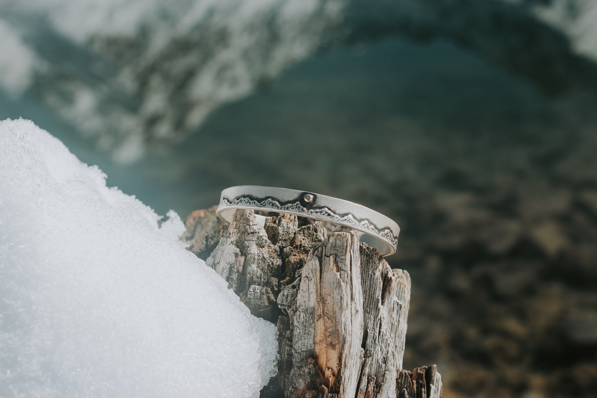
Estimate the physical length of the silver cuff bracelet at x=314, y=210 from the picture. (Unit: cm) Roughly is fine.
I'd say 6 cm.
